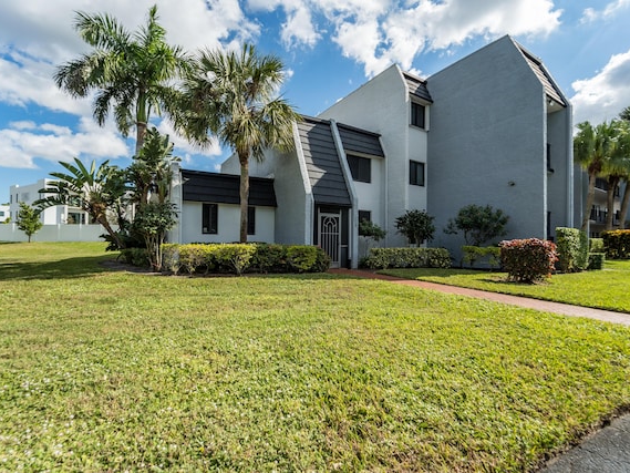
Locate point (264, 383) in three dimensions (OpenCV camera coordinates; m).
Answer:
(-0.55, 1.61, 3.25)

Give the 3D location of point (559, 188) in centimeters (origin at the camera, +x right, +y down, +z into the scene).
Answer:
(1163, -226, 1388)

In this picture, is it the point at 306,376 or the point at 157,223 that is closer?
the point at 306,376

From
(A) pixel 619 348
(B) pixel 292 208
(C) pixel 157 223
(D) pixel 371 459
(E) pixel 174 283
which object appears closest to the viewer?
(D) pixel 371 459

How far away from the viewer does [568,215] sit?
1351 centimetres

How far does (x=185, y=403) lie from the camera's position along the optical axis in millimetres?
2905

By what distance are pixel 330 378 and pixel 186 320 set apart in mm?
3224

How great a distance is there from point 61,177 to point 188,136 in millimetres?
4793

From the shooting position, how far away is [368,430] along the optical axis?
260cm

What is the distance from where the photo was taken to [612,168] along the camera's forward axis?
1780 cm

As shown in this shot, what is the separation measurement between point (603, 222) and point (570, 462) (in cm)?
3848

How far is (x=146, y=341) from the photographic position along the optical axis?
172 inches

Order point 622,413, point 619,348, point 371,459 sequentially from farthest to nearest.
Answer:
point 619,348 > point 622,413 > point 371,459

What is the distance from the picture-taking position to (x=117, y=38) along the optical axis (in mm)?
14096

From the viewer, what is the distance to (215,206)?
548 inches

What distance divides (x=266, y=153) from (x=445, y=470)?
51.4ft

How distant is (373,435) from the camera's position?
2.53 meters

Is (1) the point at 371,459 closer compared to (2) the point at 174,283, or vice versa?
(1) the point at 371,459

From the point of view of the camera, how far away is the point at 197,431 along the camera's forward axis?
2.53 meters

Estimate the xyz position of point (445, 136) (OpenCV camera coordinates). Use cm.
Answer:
(710, -540, 1598)

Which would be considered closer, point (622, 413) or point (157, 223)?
point (622, 413)

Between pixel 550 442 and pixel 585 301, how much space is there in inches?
255

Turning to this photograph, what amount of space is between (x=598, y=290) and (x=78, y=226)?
40.8 metres
